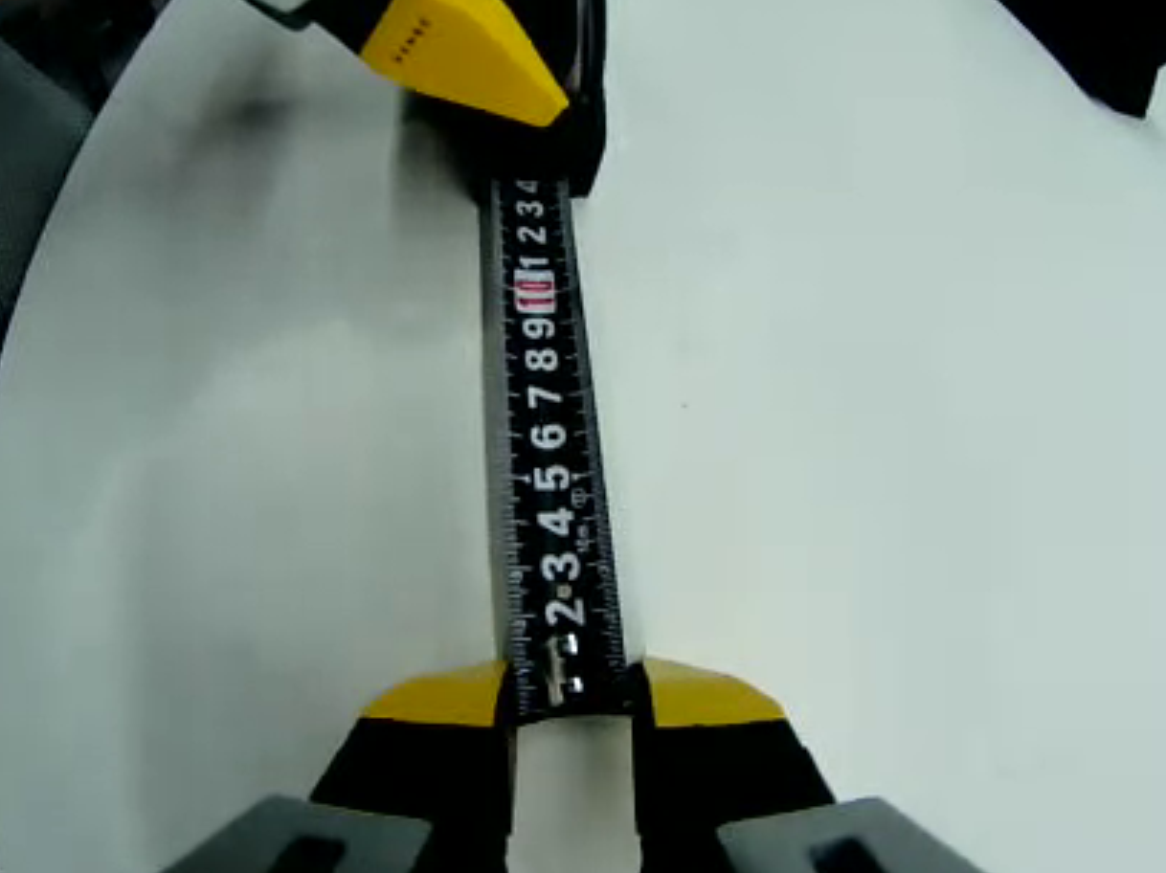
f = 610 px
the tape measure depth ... 12.5 centimetres
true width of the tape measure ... 2.4 centimetres
